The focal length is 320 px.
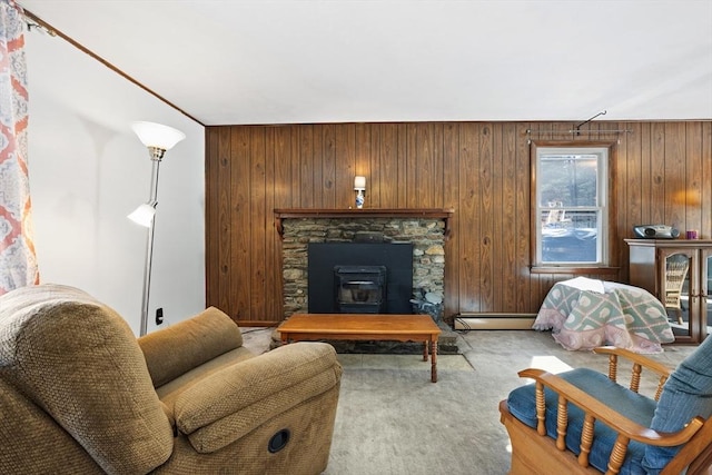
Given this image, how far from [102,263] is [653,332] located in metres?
4.64

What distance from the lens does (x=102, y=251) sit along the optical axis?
7.45 feet

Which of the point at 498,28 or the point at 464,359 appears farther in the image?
the point at 464,359

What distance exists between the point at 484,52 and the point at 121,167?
2.78 metres

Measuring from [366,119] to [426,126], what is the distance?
697mm

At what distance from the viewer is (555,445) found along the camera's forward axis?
1195 mm

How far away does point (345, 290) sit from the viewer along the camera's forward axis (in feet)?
11.2

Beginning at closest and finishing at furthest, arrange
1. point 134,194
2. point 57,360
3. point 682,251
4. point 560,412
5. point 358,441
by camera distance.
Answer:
point 57,360
point 560,412
point 358,441
point 134,194
point 682,251

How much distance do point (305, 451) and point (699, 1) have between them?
3005mm

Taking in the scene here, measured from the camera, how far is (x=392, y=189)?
365 centimetres

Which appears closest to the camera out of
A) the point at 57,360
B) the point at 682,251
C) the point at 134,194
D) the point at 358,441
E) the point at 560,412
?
the point at 57,360

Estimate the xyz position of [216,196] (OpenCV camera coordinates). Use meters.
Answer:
(-1.62, -0.48, 3.70)

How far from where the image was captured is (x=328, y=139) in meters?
3.65

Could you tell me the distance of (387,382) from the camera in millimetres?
2389

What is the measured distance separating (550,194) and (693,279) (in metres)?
1.48

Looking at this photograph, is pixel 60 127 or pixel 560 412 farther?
pixel 60 127

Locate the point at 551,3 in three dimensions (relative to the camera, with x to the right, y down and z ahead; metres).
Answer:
(1.07, -1.28, 1.74)

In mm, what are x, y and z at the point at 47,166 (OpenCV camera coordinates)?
(-1824, -421, 1881)

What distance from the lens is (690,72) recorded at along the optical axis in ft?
8.23

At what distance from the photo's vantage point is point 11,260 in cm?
153

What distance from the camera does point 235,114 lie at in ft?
10.9

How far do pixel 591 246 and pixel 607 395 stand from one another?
115 inches

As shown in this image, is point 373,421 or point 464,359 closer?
point 373,421
